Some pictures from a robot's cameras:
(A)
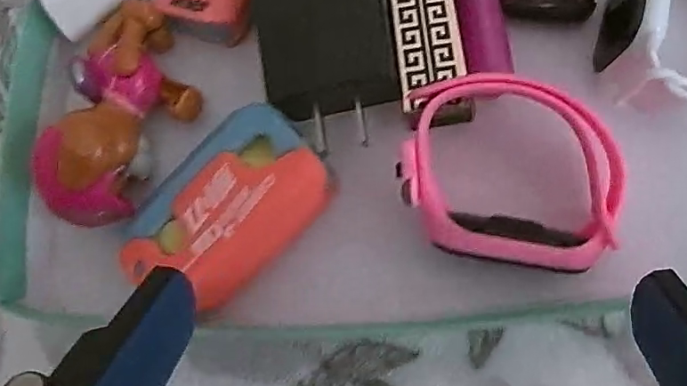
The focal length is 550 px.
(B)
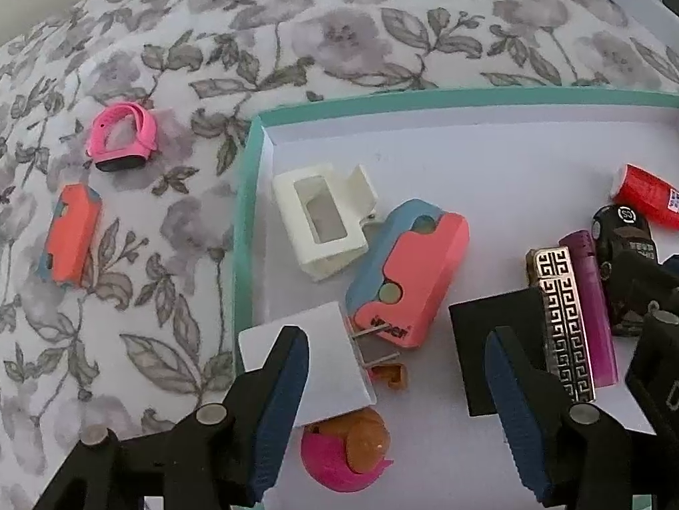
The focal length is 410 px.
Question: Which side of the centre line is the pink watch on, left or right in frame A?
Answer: right

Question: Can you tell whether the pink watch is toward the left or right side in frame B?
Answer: left

